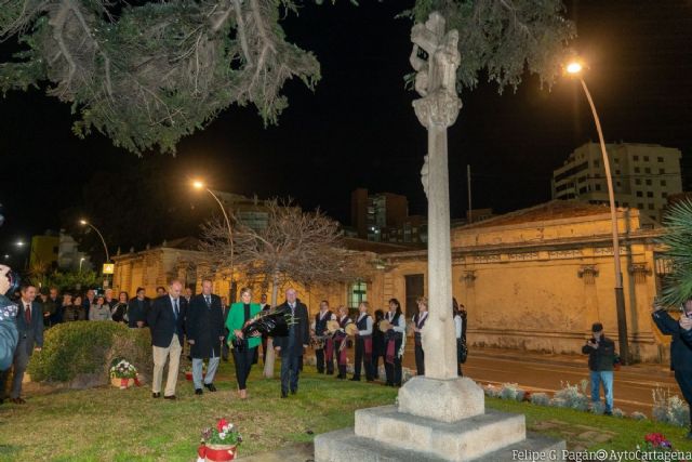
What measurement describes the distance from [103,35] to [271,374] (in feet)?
27.1

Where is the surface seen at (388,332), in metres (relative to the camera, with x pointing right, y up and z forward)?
(1.02, -2.43, 11.40)

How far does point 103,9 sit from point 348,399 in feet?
23.8

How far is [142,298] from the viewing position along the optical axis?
492 inches

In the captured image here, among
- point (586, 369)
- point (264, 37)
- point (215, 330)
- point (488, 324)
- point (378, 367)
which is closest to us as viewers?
point (264, 37)

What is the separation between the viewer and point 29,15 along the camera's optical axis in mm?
5926

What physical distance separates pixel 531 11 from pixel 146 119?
639cm

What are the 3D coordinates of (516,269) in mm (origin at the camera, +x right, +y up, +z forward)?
(8109, -1853, 22672)

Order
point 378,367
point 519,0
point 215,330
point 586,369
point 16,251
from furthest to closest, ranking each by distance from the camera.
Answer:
point 16,251 > point 586,369 > point 378,367 > point 215,330 > point 519,0

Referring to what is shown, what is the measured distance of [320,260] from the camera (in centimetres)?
1423

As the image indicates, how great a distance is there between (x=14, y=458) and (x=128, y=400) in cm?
302

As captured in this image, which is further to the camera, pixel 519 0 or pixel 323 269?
pixel 323 269

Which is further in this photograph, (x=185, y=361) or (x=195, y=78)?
(x=185, y=361)

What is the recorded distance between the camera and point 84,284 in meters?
41.3

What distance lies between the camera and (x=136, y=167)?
143ft

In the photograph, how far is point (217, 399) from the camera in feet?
27.2

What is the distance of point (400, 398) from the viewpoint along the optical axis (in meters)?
5.27

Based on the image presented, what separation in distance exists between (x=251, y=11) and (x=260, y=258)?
7686 millimetres

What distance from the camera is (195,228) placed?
1811 inches

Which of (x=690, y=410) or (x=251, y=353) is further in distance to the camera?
(x=251, y=353)

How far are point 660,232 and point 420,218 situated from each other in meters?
52.2

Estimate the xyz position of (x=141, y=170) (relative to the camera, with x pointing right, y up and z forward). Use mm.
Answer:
(-18679, 5520, 43406)

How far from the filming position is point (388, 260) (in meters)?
28.2
